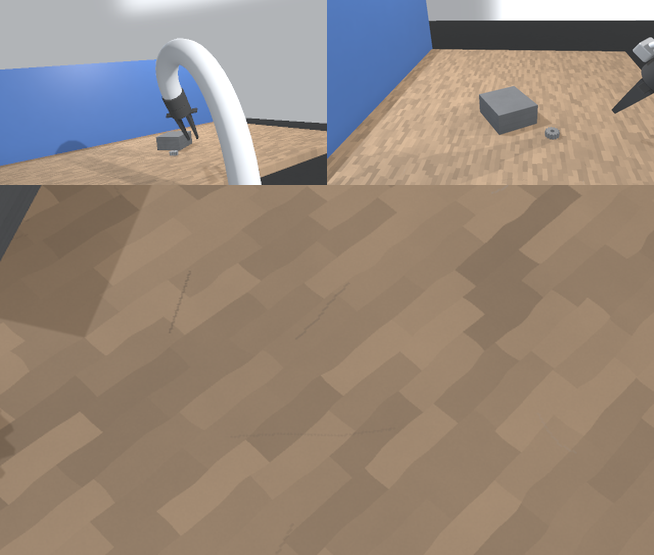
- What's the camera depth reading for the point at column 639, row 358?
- 31 centimeters
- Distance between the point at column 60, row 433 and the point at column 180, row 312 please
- 6 centimeters
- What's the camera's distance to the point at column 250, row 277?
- 31 centimeters
